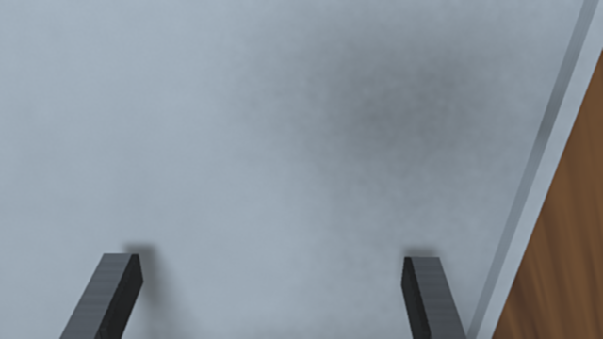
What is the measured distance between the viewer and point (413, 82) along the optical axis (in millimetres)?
160

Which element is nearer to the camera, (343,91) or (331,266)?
(343,91)

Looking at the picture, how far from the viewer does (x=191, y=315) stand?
0.207 metres

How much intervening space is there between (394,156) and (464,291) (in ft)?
0.212

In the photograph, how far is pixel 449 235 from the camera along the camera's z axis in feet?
0.614

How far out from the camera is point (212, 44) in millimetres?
155

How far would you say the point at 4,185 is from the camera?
0.179 m

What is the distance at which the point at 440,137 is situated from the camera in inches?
6.64

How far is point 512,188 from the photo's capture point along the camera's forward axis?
177mm

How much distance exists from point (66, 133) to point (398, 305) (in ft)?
0.432

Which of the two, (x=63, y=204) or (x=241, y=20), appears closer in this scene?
(x=241, y=20)

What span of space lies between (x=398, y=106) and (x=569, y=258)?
0.091 metres

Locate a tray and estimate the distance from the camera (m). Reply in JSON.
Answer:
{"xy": [279, 156], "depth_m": 0.172}

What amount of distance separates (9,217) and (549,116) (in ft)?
0.587

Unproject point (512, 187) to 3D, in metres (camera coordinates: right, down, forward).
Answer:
(0.070, 0.006, 0.177)

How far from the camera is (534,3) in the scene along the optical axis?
148 millimetres

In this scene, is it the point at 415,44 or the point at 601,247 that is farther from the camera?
the point at 601,247

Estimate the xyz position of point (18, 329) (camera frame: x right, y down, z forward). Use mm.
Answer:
(-111, 63, 212)
